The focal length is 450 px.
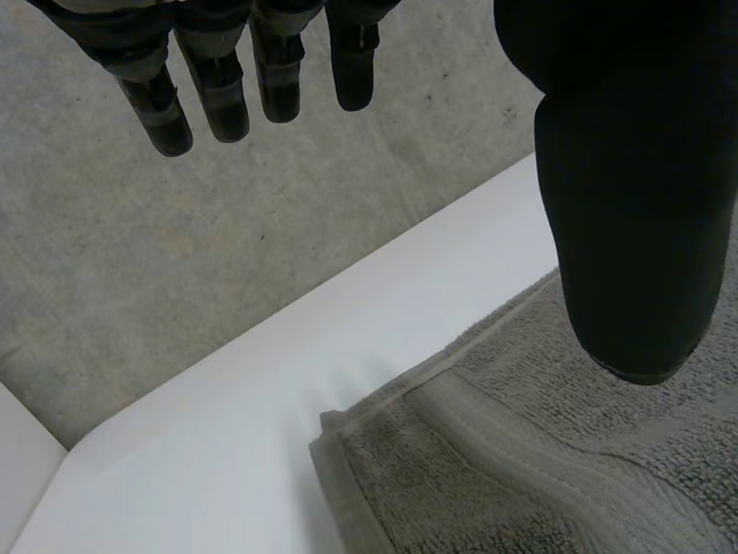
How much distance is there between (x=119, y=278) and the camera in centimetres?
56.7

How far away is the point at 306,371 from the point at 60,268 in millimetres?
355

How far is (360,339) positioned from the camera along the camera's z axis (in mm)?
420

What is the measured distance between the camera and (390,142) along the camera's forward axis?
643 mm

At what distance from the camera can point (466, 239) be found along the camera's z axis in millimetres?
513

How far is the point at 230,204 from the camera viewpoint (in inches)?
23.26

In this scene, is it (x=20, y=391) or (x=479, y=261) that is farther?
(x=20, y=391)

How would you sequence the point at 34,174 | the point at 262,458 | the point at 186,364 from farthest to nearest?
the point at 186,364
the point at 34,174
the point at 262,458

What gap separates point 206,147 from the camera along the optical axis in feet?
1.868

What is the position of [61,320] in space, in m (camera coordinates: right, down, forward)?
(-0.382, 0.049, 0.556)

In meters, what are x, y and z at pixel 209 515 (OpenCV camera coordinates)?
(-0.107, 0.156, 0.299)

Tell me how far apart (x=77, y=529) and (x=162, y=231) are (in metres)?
0.335

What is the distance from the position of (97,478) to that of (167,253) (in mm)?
268

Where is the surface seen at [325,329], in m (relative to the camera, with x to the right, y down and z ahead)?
(-0.048, 0.052, 0.486)

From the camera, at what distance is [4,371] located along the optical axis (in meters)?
0.547

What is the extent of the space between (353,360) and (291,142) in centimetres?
34.0

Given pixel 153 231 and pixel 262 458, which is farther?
pixel 153 231

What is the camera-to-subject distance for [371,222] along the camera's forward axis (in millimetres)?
657

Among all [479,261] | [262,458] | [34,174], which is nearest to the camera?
[262,458]

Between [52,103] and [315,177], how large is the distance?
31.3 cm

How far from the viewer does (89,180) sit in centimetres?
53.7

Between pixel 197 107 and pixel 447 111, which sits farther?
pixel 447 111

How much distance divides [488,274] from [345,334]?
15.0cm
